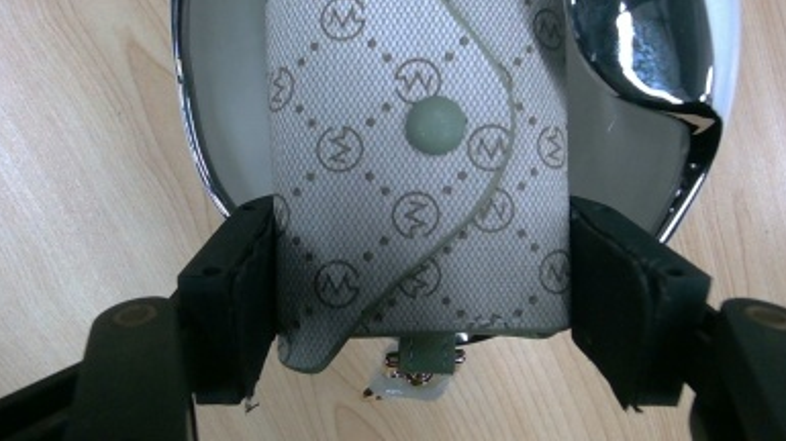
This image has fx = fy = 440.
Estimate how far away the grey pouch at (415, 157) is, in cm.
7.5
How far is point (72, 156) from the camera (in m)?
0.176
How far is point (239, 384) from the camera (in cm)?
6.8
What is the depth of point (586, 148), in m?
0.096
